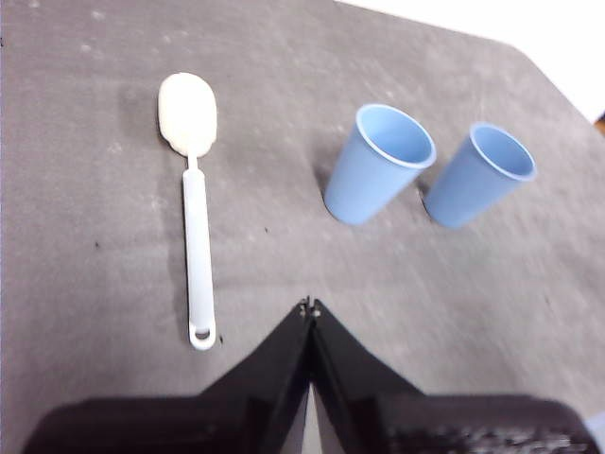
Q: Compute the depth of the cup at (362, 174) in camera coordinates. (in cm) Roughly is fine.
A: 40
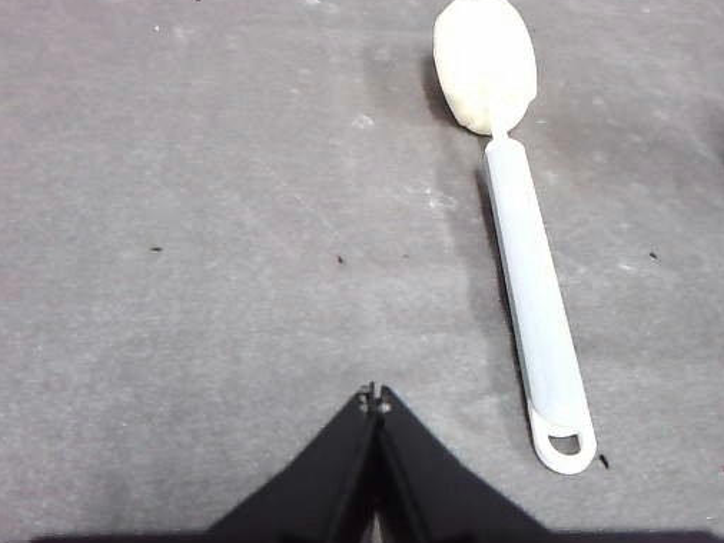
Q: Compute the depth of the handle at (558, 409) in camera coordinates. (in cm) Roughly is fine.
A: 22
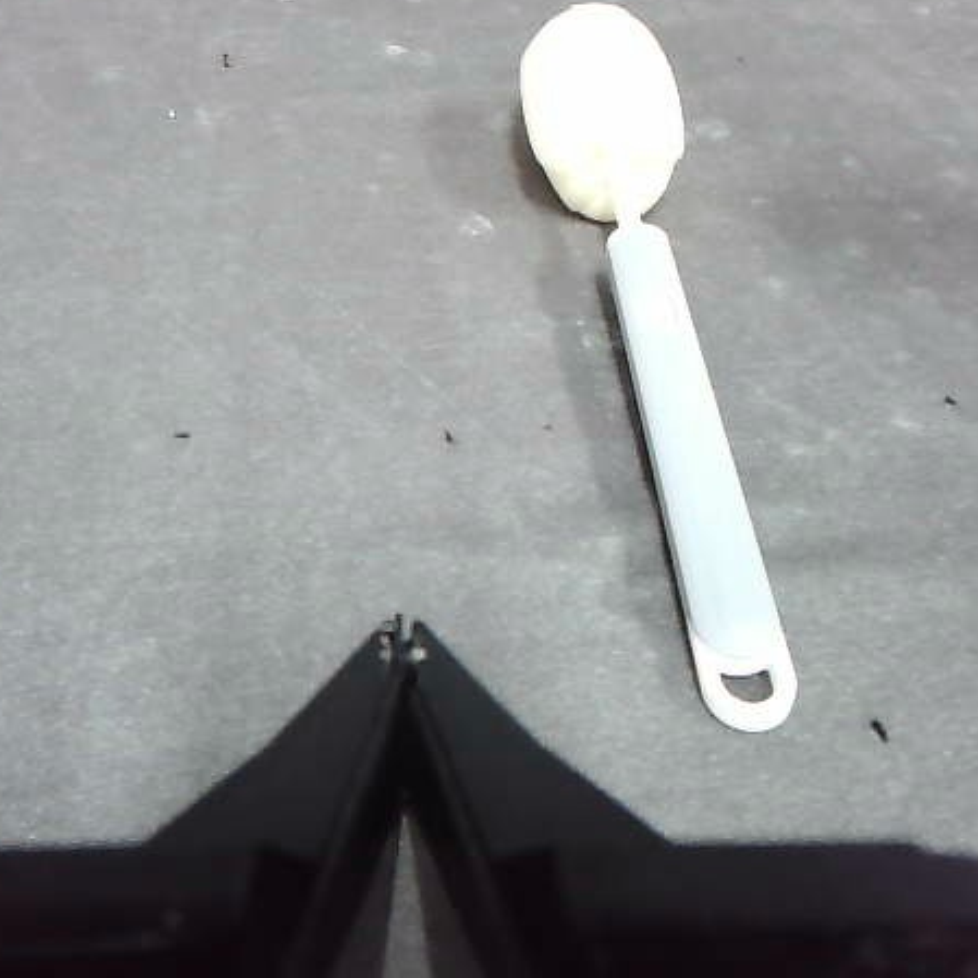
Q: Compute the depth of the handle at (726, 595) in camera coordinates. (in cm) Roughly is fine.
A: 22
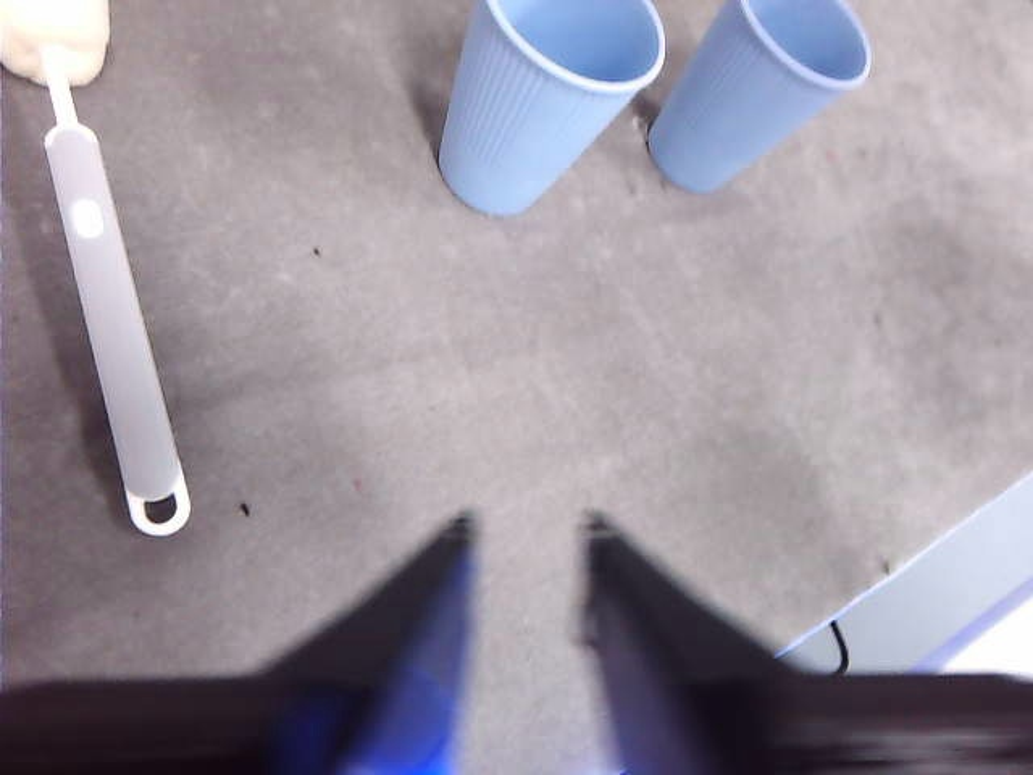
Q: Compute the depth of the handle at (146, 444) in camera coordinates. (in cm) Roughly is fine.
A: 26
